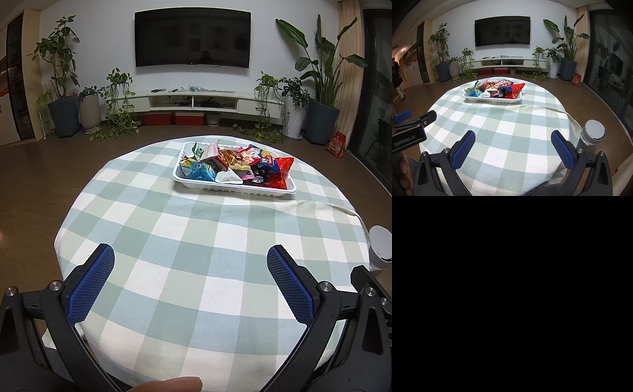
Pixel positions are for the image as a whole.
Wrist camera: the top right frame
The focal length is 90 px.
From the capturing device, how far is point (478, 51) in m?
1.936

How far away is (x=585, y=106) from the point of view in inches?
46.93

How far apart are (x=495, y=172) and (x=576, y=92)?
6.407ft

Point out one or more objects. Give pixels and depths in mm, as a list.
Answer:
- cloth (542, 108): 372 mm
- packets (496, 88): 401 mm

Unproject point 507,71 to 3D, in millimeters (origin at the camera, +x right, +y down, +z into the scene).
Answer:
(-145, -783, 2103)

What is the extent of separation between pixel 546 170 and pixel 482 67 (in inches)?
86.35

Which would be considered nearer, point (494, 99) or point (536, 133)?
point (536, 133)

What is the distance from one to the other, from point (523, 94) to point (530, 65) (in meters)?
1.669

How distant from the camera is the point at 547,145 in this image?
9.15 inches

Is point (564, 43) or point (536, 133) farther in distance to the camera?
point (564, 43)

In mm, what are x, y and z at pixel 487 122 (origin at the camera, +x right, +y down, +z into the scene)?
(-88, 64, 299)

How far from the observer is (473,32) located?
161.2cm

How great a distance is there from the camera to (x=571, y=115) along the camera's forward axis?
3.419 feet

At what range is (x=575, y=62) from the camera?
1659 mm

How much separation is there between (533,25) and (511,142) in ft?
7.963

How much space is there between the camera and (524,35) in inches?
67.66

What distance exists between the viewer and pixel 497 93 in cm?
39.4

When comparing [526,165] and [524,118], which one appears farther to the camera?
[524,118]
